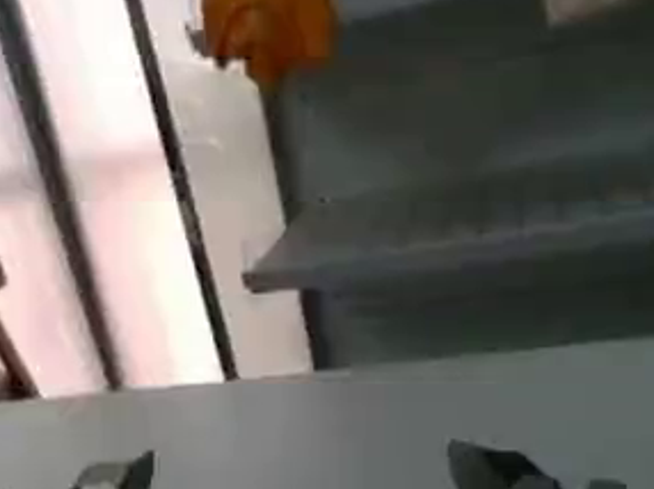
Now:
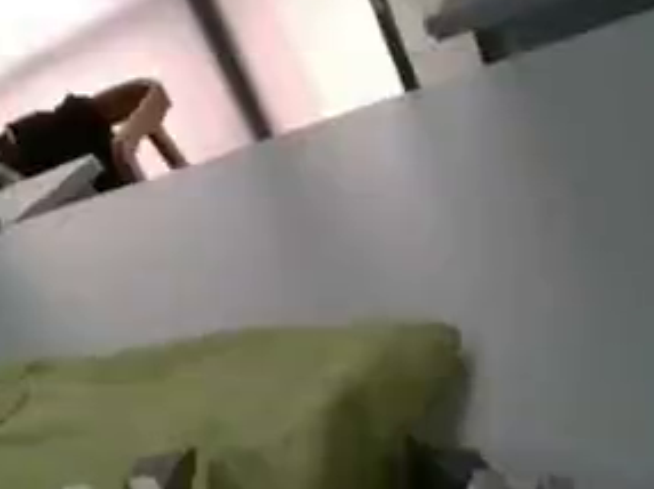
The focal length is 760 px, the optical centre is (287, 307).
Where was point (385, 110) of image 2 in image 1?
[156, 403]
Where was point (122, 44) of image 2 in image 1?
out of view
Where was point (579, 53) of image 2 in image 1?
[319, 396]
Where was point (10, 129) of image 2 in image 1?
out of view
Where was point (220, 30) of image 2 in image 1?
[70, 220]
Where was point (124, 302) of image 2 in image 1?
out of view
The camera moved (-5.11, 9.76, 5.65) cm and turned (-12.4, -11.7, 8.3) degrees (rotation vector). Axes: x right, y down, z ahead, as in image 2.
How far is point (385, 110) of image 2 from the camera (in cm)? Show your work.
Same point in image 1: (156, 403)
Lens distortion: small
Without the rotation = (156, 403) rotated by (12.4, 11.7, -8.3) degrees = (316, 244)
Shift in y = 244 - 110 = 134 px
Pixels from centre = 244 - 307 = -63 px
Depth = (focal length * move down - pixels from centre * move ahead) / shift = (760 * 9.76 - (-63) * 5.65) / 134 = (7417.6 - (-355.95)) / 134 = 7773.55 / 134 = 58.0 cm
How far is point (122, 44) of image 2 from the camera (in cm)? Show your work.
Same point in image 1: out of view, so can't triangulate
Depth by eye ≈ 205.4 cm
